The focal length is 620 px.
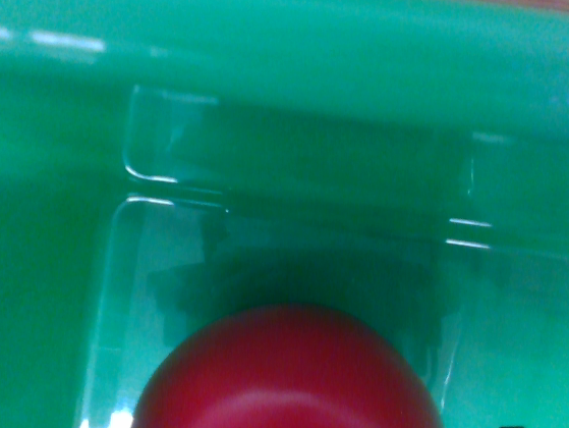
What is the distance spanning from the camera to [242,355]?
133 mm

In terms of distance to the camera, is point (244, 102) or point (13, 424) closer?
point (13, 424)

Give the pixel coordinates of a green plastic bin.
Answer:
(296, 60)

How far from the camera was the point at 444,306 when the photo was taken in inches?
7.31

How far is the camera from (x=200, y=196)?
0.607 feet

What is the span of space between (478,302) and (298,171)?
0.217 ft

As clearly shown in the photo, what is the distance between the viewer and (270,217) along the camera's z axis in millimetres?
185

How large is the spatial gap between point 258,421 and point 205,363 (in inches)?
0.72

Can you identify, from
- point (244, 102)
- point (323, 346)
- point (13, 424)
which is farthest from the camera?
point (244, 102)

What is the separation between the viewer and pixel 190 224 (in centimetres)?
18.7

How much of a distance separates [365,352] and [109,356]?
0.296ft

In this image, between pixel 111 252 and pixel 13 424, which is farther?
pixel 111 252

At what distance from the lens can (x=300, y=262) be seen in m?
0.19

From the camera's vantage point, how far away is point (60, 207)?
0.542ft

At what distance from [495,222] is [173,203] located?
95 mm

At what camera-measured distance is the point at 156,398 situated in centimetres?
13.6

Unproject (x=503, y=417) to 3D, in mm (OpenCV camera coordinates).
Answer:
(66, 61, 188)

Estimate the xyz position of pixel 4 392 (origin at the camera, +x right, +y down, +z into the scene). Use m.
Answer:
(-0.069, 0.044, 0.155)
